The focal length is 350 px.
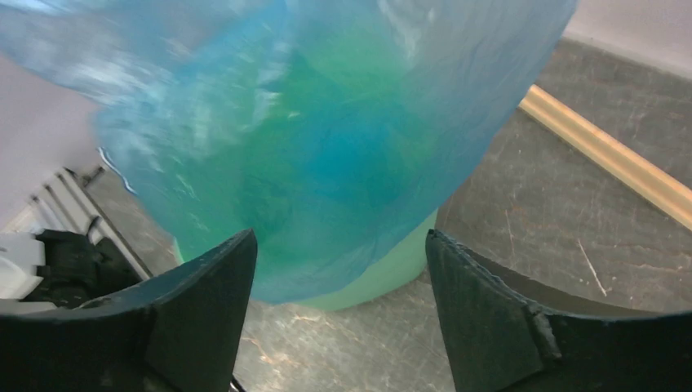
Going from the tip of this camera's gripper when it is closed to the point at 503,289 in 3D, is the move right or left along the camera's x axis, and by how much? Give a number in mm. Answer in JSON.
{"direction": "right", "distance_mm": 39}

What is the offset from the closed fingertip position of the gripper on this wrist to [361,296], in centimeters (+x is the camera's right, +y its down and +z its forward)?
(2.3, 10.5, 28.2)

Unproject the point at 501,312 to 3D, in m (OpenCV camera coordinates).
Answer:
(0.035, 0.026, 0.079)

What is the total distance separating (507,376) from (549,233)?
0.43m

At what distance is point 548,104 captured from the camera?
0.47 m

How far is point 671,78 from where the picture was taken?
0.49 meters

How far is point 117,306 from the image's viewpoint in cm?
7.0

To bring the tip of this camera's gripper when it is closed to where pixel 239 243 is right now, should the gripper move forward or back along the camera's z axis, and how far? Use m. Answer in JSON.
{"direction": "back", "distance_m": 0.025}

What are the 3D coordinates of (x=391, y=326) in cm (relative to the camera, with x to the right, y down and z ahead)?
(5.9, 16.1, 44.0)

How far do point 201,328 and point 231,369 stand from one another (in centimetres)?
3.4

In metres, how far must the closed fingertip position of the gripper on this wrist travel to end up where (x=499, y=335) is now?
0.08

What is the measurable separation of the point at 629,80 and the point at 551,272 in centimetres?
31.4

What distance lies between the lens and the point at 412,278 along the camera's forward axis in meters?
0.45

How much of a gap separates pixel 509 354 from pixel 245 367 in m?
0.46

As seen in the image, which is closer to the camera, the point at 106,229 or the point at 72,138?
the point at 106,229

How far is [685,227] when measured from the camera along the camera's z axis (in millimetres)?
410

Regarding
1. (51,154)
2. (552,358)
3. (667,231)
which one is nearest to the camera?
(552,358)

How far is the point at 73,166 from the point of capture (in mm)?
697

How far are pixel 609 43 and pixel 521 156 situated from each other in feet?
0.79

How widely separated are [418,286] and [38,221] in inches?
27.26

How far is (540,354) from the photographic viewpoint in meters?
0.06

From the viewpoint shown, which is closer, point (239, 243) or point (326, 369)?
point (239, 243)

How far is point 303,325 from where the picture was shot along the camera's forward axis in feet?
1.52

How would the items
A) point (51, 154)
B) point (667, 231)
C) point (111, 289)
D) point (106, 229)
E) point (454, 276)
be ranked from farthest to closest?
point (51, 154)
point (106, 229)
point (111, 289)
point (667, 231)
point (454, 276)

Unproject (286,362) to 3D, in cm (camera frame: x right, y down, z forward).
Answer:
(-7.4, 21.1, 45.0)

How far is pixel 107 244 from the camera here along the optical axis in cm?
58.0

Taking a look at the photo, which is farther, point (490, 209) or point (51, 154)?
point (51, 154)
